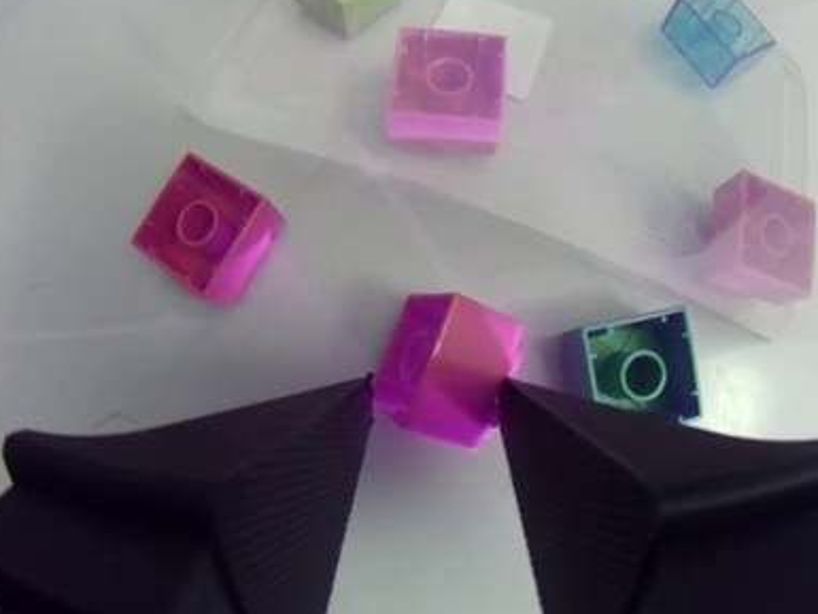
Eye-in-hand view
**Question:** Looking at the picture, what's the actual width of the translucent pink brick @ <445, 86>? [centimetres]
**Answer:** I'd estimate 3.2 centimetres.

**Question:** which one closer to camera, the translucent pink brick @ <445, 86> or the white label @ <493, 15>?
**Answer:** The nearer one is the translucent pink brick.

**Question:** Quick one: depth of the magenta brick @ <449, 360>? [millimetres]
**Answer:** Somewhere near 109 millimetres.

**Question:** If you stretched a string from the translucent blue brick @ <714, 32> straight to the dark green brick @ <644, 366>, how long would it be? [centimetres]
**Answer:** They're about 11.7 centimetres apart.

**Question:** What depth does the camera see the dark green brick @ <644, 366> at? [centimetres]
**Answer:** 11.8 centimetres from the camera.

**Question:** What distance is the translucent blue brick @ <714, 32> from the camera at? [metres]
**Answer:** Roughly 0.135 metres from the viewpoint.

